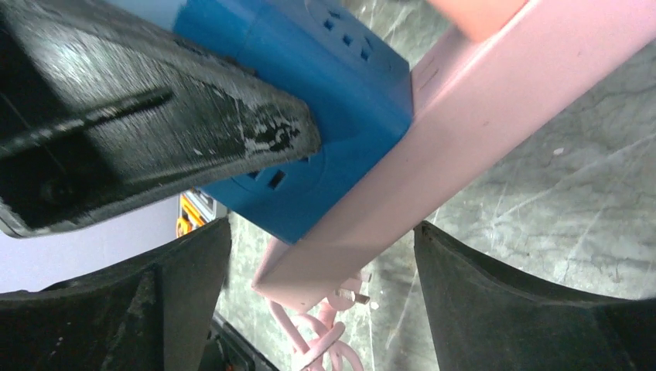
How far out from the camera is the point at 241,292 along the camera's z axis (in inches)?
18.78

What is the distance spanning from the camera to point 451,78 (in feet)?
0.26

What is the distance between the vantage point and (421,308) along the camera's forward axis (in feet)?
0.75

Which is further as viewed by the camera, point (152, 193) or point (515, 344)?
point (152, 193)

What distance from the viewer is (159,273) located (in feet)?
0.29

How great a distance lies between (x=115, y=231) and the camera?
67.5 centimetres

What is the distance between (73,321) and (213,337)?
20.63 inches

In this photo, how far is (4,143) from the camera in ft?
0.26

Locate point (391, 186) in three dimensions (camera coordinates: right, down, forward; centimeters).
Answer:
(1.7, 0.1, 9.8)

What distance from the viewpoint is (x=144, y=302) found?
82mm

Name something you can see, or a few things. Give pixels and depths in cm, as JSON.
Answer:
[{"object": "socket strip", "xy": [494, 100], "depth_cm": 8.1}]

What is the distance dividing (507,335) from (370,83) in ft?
0.21

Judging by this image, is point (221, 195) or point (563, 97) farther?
point (221, 195)

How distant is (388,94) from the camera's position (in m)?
0.09

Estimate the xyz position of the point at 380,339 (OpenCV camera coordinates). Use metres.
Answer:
(0.036, 0.123, 0.263)

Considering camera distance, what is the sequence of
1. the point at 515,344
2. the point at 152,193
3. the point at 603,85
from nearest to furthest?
the point at 515,344 < the point at 152,193 < the point at 603,85

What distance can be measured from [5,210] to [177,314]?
5.1cm

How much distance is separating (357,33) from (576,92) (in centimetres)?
5.9
